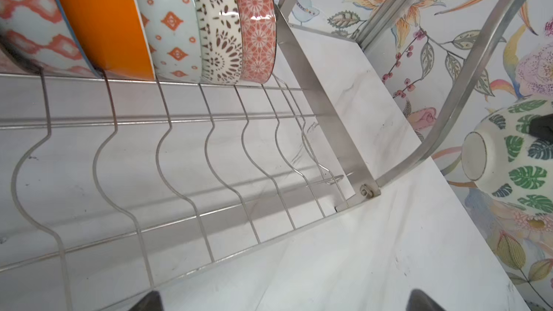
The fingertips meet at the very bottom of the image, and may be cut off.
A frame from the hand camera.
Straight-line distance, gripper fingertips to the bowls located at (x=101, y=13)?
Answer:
18.5 centimetres
